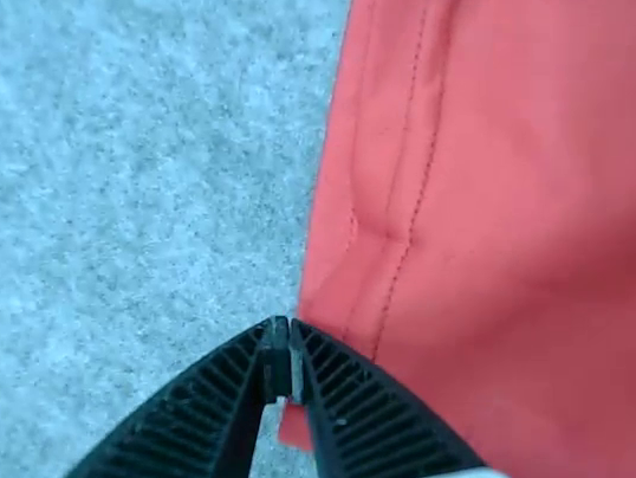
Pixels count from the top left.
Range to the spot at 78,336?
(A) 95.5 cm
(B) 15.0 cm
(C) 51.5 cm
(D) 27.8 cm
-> B
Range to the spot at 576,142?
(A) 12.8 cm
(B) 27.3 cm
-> A
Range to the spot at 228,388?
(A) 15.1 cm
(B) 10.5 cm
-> B
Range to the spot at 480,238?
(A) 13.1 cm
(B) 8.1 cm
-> A
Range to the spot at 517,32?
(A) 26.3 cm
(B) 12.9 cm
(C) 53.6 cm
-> B
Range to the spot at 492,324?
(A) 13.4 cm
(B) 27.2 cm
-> A
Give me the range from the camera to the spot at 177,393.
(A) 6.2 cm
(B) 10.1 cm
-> B
